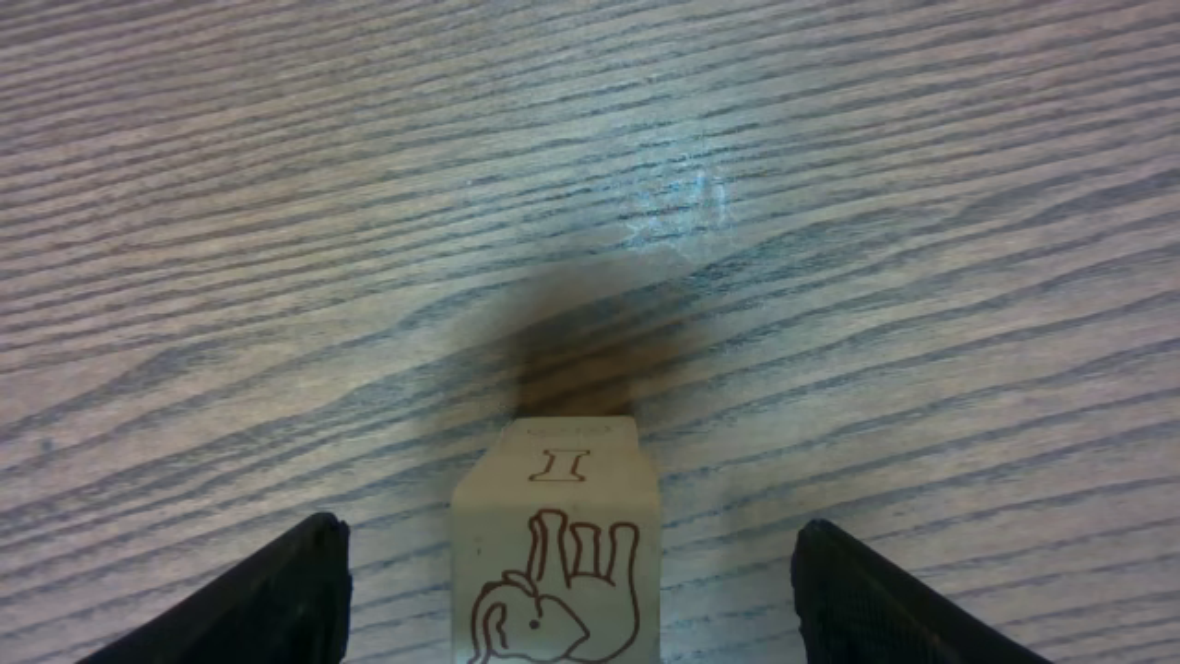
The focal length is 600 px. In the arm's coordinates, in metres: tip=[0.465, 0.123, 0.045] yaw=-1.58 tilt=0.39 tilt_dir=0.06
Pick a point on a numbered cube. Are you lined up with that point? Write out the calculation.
Numbered cube: pixel (555, 504)
Where the gripper would land: (583, 549)
Offset right in the picture ≈ -0.004 m
Offset up in the picture ≈ 0.010 m
Picture right, in the arm's axes = (cos(yaw), sin(yaw)) = (cos(-1.58), sin(-1.58)) = (-0.009, -1.000)
Picture up, in the arm's axes = (-sin(yaw), cos(yaw)) = (1.000, -0.009)
Move = offset right × picture right + offset up × picture up = -0.004 × (-0.009, -1.000) + 0.010 × (1.000, -0.009) = (0.010, 0.004) m
Target = tip + move = (0.465, 0.123) + (0.010, 0.004) = (0.475, 0.127) m
Length of the move = √(0.010² + 0.004²) = 0.011 m
Lined up (within 0.02 m)? 0.011 < 0.02, so yes
